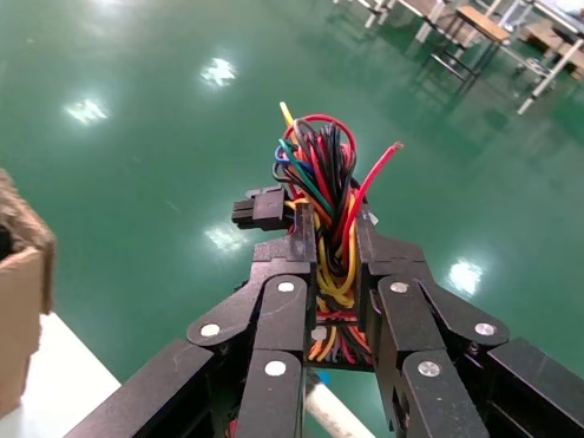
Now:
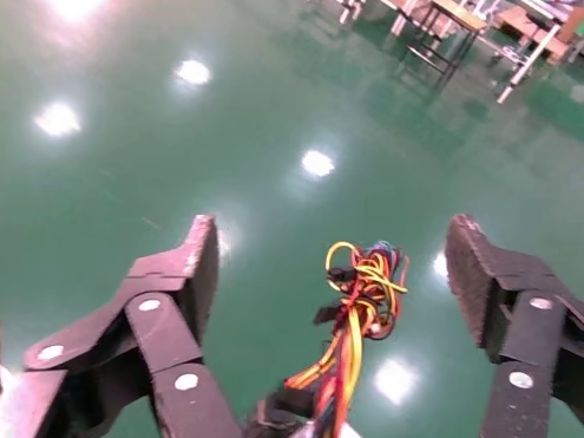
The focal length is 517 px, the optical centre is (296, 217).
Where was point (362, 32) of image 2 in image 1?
[387, 37]
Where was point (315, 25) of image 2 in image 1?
[341, 28]
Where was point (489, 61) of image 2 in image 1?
[512, 73]
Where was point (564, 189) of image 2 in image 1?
[579, 202]
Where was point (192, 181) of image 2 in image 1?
[214, 169]
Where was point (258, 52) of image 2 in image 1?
[285, 51]
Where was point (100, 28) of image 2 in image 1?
[136, 21]
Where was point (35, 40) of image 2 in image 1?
[75, 29]
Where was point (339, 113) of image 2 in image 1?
[359, 115]
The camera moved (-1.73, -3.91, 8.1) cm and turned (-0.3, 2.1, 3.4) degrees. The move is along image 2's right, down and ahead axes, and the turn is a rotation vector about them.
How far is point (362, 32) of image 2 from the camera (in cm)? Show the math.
Same point in image 1: (387, 37)
Lens distortion: small
Without the rotation = (387, 37) rotated by (0.3, -2.1, -3.4) degrees = (357, 30)
Shift in x = 357 - 362 = -5 px, too small to triangulate
Depth by eye ≈ 348.1 cm
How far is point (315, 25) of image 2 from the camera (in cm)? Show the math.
Same point in image 1: (341, 28)
Lens distortion: small
Without the rotation = (341, 28) rotated by (0.3, -2.1, -3.4) degrees = (311, 24)
Shift in x = 311 - 315 = -4 px, too small to triangulate
Depth by eye ≈ 323.3 cm
